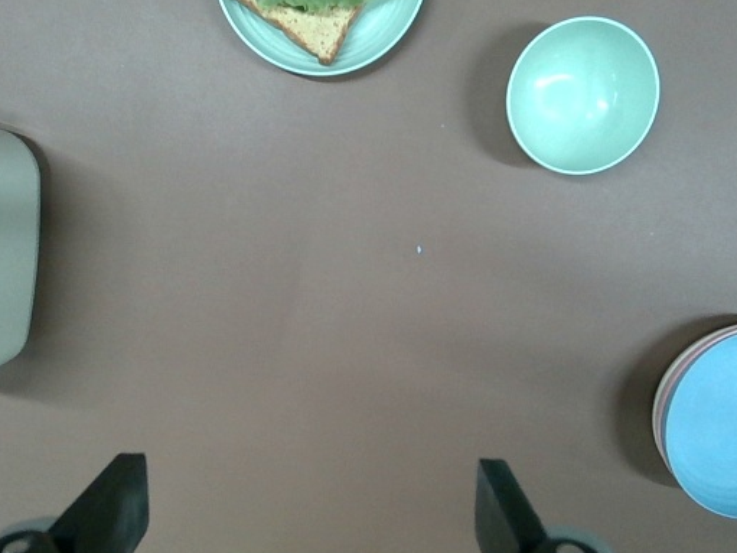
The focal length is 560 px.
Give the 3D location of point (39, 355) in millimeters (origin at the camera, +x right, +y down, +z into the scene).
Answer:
(-363, 88, 600)

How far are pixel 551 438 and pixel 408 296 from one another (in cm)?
22.8

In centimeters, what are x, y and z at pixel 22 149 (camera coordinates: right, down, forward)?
(-33.8, -12.4, 53.0)

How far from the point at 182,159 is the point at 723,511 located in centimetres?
66.7

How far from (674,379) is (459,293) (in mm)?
228

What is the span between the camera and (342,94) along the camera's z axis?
0.547 meters

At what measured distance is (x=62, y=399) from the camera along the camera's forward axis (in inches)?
24.07

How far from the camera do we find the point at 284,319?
1.955 ft

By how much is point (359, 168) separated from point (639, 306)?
0.327m

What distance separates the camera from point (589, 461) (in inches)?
24.84

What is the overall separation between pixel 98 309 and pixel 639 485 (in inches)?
24.85

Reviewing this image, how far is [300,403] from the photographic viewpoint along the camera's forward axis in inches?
24.24

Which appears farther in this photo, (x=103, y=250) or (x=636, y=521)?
(x=636, y=521)

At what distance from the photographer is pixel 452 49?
1.770 feet

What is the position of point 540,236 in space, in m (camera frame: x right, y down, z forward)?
(0.175, -0.041, 0.579)

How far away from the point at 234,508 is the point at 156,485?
0.094 m

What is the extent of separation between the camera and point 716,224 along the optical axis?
1.897ft

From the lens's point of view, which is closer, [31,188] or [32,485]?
[31,188]

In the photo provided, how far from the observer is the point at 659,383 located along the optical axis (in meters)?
0.611

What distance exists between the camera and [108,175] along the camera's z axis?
562mm
